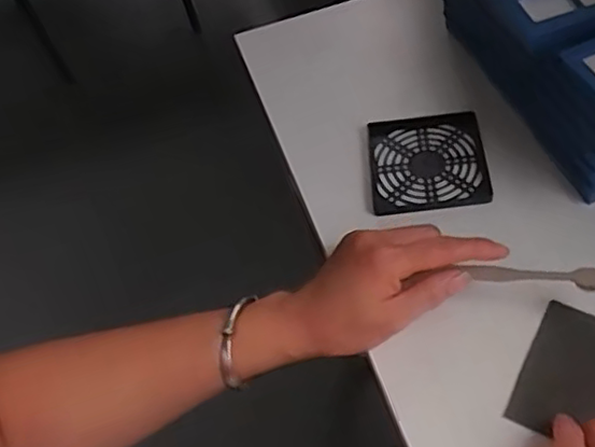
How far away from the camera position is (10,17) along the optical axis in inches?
61.65

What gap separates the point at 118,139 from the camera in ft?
5.386

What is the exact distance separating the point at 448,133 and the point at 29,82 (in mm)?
1286

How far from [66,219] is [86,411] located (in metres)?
1.272

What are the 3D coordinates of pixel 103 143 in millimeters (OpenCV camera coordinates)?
(-436, -192, 1646)

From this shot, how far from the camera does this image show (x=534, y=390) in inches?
16.49

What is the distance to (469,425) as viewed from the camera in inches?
16.41

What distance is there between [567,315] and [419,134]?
0.206m

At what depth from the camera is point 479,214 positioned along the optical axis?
1.655 feet

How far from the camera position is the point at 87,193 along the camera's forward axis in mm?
1660

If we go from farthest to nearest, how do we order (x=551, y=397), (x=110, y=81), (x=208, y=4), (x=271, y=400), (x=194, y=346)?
(x=208, y=4) > (x=110, y=81) > (x=271, y=400) > (x=194, y=346) > (x=551, y=397)

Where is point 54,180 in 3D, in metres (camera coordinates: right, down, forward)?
(-0.542, -0.106, 1.655)

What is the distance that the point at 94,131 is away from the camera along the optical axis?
1638 mm

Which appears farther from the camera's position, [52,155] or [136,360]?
[52,155]

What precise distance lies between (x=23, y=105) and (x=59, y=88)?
8.5 cm

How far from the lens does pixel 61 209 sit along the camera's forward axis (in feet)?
5.444

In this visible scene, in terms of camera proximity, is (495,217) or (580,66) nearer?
(580,66)

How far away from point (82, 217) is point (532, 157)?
1.327 m

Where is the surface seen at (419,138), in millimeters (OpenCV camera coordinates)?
(107, -75, 564)

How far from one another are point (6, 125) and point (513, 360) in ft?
4.763

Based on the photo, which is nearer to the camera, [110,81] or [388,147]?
[388,147]

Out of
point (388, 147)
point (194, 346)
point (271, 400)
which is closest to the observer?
point (194, 346)

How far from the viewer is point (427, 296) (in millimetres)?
442
